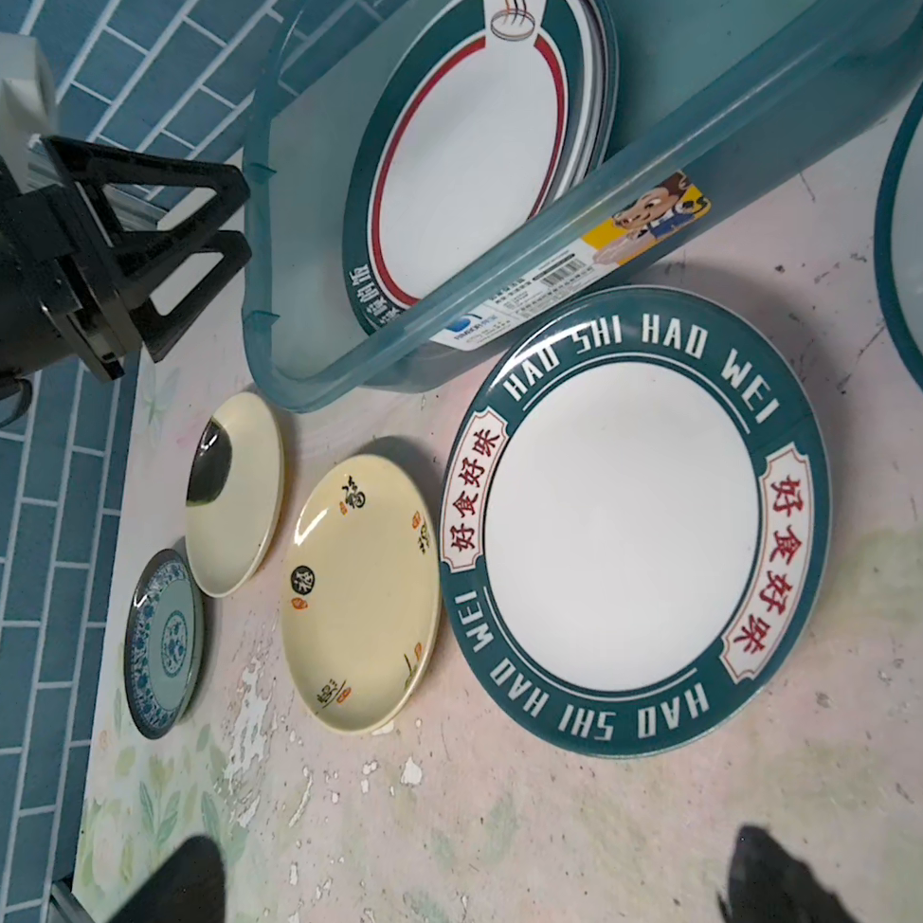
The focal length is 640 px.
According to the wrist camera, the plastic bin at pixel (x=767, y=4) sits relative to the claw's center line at 139 millimeters up.
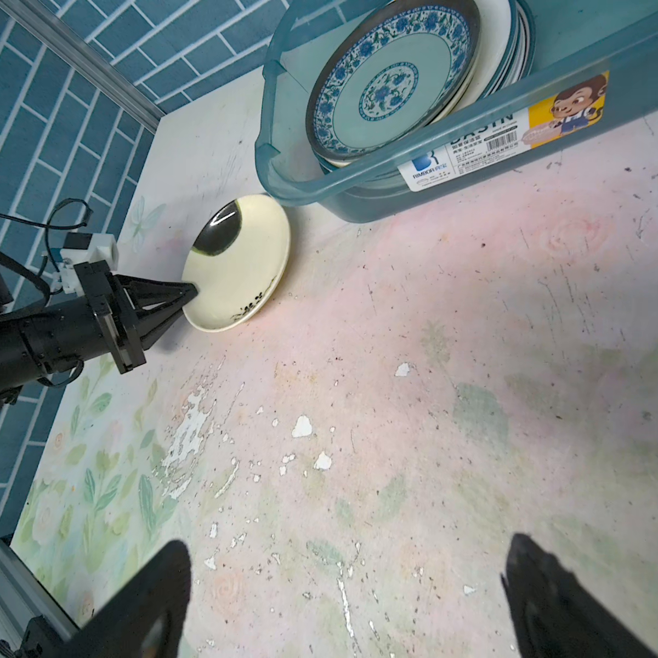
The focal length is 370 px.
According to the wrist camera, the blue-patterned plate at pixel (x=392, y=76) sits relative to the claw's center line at 135 millimeters up.
